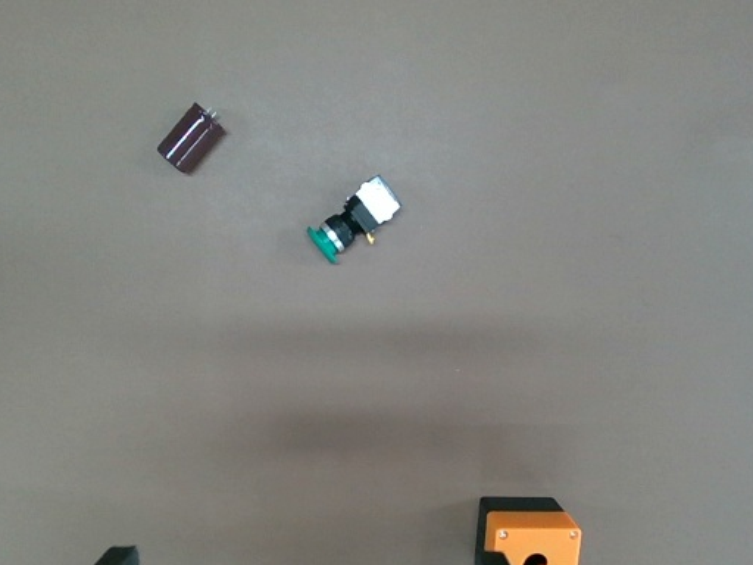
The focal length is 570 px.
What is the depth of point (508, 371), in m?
0.54
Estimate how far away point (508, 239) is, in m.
0.51
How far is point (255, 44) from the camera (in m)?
0.47
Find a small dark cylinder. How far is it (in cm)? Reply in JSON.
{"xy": [196, 133], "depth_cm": 46.7}
